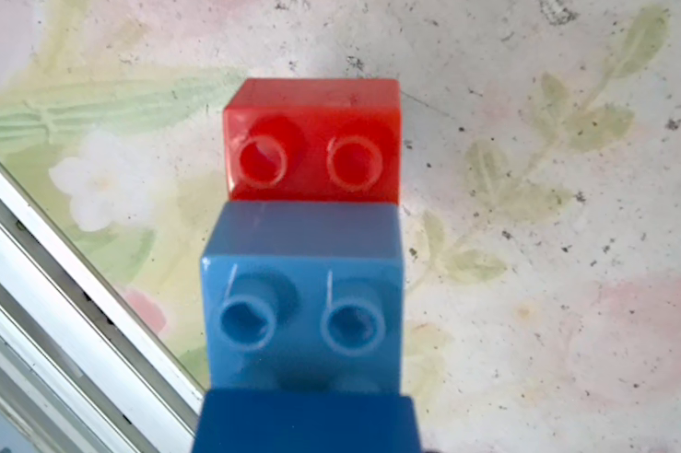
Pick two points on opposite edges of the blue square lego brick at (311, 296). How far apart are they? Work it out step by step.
Actual size ≈ 3.1 cm
Opposite edges: (203, 294), (402, 298)
Size in the image = √((402 − 203)² + (298 − 294)²) = 199 px
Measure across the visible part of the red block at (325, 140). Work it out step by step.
Actual size ≈ 3.2 cm
Opposite edges: (225, 140), (400, 141)
Size in the image = √((400 − 225)² + (141 − 140)²) = 175 px
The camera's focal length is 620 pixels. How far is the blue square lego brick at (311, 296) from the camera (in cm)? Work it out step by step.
Depth = focal length × actual size / size in the image = 620 × 3.1 / 199 = 9.7 cm
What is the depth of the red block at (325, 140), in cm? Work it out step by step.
Depth = focal length × actual size / size in the image = 620 × 3.2 / 175 = 11.3 cm
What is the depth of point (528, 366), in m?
0.252
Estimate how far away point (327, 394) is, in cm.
9.3
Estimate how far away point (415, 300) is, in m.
0.249
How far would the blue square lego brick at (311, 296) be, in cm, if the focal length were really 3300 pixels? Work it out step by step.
Depth = focal length × actual size / size in the image = 3300 × 3.1 / 199 = 51.4 cm
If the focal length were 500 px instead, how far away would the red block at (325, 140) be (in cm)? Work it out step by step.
Depth = focal length × actual size / size in the image = 500 × 3.2 / 175 = 9.1 cm
